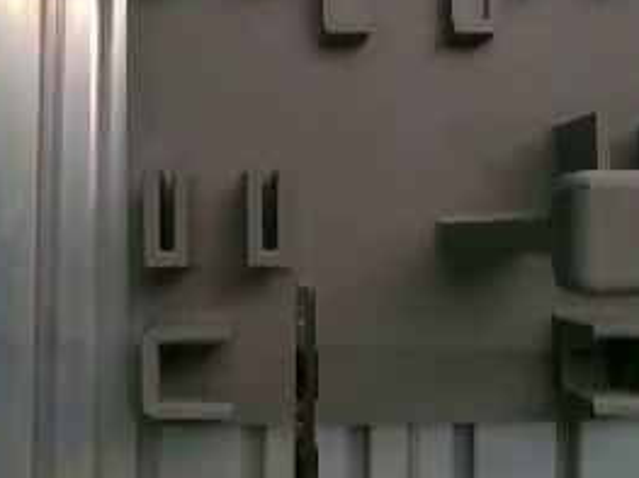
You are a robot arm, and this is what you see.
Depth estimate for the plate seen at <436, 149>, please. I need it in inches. about 14.2 inches
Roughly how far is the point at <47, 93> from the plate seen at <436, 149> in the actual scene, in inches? about 5.8 inches
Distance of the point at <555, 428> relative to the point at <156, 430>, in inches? about 5.9 inches
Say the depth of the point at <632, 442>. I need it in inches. about 14.7 inches
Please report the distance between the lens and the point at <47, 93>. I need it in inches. about 13.9 inches
